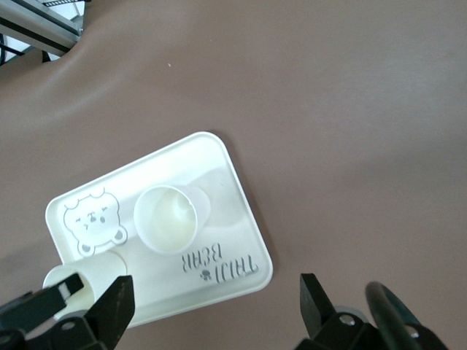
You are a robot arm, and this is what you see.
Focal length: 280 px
Q: Is the cup near <171, 214> at a distance of less than 90 millimeters from the tips of the gripper fingers? (yes/no)
A: no
Q: By how much should the gripper move forward to bring its tips level with the tray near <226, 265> in mm? Just the number.
A: 213
Q: Are you pointing at the tray closely enough that the miss is under 40 millimeters? (yes/no)
A: no
